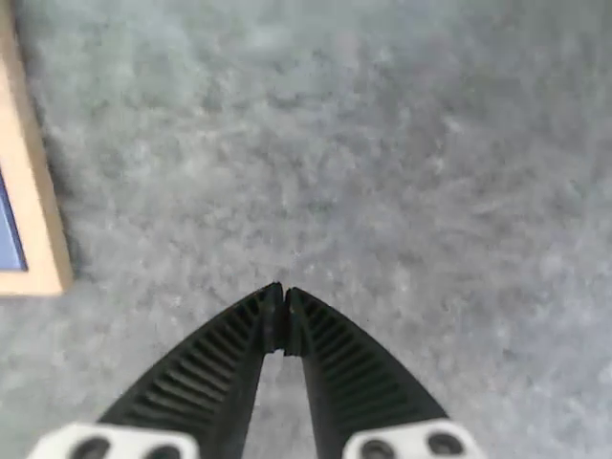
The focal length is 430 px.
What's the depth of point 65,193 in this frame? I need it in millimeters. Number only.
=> 152
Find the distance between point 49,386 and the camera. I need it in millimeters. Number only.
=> 181
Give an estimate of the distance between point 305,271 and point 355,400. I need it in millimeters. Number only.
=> 80
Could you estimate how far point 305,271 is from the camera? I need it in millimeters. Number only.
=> 164
